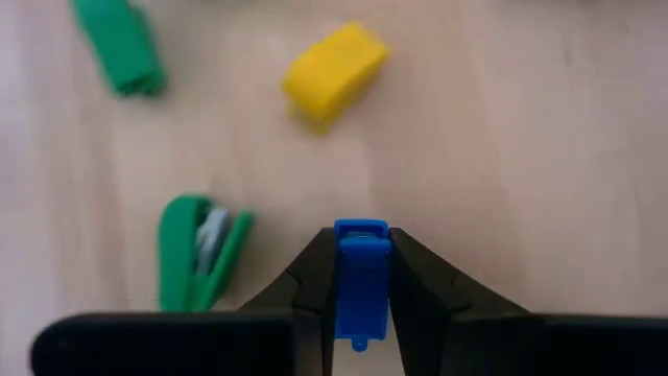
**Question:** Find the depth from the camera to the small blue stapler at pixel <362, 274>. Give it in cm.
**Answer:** ~9.4 centimetres

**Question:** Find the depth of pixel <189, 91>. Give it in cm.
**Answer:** ~12.9 centimetres

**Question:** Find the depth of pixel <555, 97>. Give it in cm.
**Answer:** ~12.6 centimetres

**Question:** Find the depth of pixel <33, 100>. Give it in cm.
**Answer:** ~13.0 centimetres

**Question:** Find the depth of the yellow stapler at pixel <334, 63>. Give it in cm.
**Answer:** ~10.8 centimetres

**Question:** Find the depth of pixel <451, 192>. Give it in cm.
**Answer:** ~12.3 centimetres

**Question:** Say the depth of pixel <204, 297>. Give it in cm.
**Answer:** ~10.7 centimetres

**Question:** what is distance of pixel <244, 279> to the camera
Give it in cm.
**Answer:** ~12.1 centimetres

